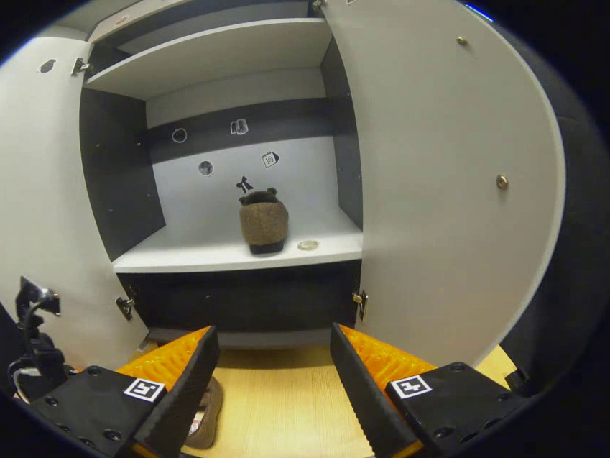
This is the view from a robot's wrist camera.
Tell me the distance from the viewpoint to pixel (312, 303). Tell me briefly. Somewhere near 50.4 centimetres.
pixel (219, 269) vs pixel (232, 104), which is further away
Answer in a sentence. I'd go with pixel (232, 104).
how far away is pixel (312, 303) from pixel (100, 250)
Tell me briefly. Best guess: 46.8 centimetres.
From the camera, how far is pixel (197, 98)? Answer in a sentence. The camera is 47.0 centimetres from pixel (197, 98).
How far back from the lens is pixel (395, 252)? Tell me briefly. 25.2 centimetres from the camera.
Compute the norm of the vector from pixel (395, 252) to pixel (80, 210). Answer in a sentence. It comes to 48.3 centimetres.
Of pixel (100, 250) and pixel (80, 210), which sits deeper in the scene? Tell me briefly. Probably pixel (100, 250).
